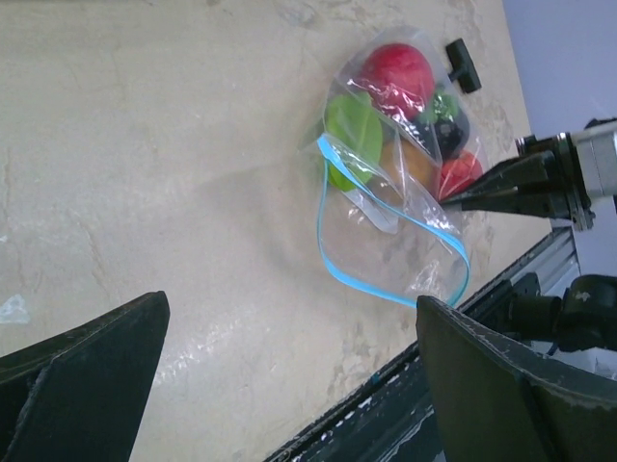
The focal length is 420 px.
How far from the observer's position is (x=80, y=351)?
91mm

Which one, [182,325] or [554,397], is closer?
[554,397]

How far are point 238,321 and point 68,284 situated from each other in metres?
0.123

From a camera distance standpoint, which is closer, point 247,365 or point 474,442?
point 474,442

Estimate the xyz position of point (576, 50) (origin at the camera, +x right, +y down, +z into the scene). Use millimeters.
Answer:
(452, -304, 691)

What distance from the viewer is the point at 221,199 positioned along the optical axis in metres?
0.327

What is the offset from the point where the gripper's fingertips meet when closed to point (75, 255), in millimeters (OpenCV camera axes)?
(-139, -10, 111)

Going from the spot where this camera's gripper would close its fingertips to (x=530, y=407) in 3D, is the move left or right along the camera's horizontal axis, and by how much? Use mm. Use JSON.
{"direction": "right", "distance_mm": 45}

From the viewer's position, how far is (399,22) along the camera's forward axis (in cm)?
49.9

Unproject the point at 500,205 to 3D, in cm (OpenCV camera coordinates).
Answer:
(17.1, -2.3, 36.8)

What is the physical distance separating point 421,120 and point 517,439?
1.163 feet

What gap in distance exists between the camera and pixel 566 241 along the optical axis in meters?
0.761

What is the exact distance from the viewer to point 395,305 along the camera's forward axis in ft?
1.468

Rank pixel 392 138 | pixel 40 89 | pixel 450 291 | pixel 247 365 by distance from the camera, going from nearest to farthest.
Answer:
1. pixel 40 89
2. pixel 247 365
3. pixel 392 138
4. pixel 450 291

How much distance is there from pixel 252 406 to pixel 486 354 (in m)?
0.277

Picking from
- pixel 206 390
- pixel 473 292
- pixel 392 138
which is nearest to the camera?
pixel 206 390

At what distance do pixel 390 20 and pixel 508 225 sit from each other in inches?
13.77

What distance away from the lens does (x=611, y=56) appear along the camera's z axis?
65.9 centimetres

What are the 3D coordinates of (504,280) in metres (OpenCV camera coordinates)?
(0.288, 0.073, 0.605)

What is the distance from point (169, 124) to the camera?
30.5 centimetres

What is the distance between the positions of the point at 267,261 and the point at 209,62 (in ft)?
0.548

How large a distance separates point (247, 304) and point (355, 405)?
0.510ft

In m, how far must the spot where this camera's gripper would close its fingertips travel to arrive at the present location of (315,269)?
0.234

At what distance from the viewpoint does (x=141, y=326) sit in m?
0.124

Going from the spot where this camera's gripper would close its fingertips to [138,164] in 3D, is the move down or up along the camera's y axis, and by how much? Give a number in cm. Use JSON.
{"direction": "up", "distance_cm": 7.2}

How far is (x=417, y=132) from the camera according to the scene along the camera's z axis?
39.1 cm

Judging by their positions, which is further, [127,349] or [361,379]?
[361,379]
